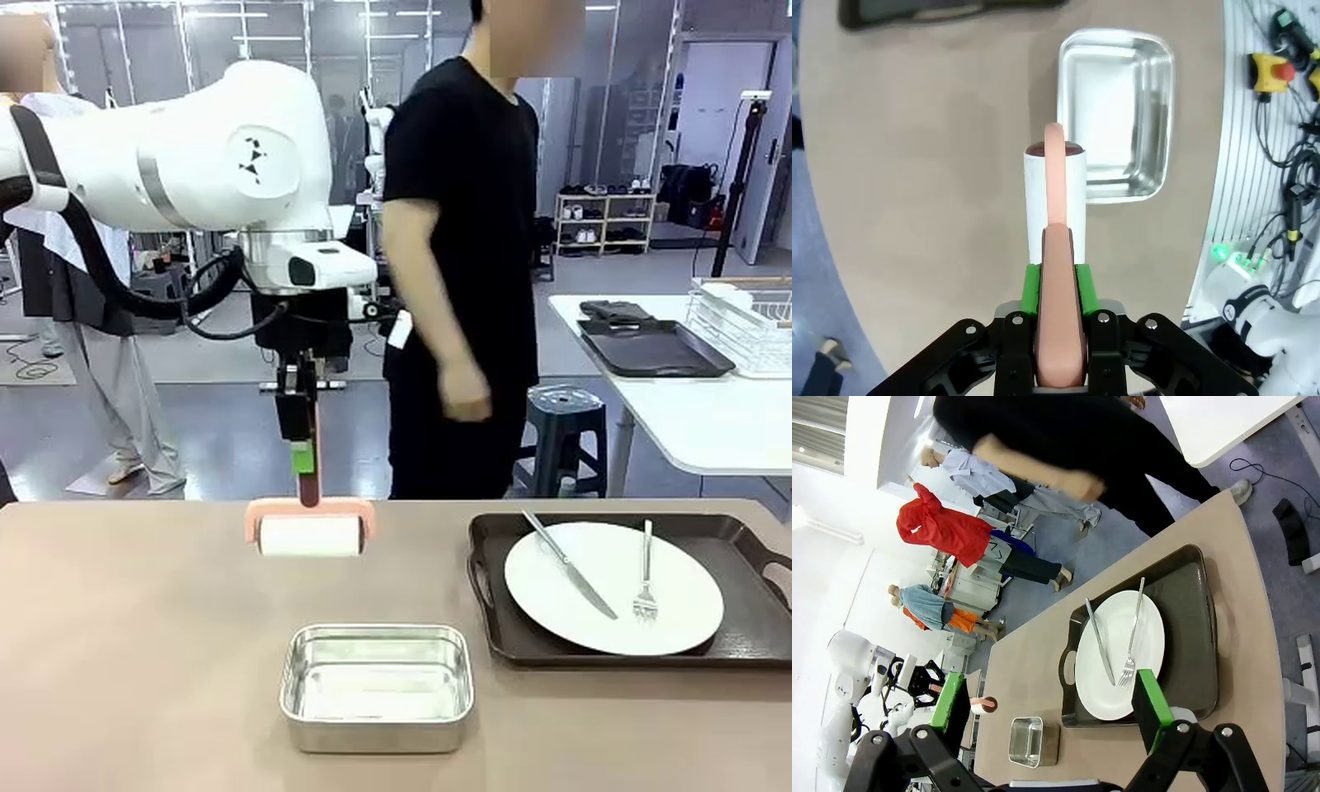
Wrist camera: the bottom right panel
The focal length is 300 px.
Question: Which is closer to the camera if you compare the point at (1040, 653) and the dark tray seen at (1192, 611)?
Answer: dark tray seen at (1192, 611)

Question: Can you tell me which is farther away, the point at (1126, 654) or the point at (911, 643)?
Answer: point at (911, 643)

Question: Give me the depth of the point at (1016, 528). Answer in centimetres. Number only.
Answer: 473

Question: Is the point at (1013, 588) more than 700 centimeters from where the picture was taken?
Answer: no

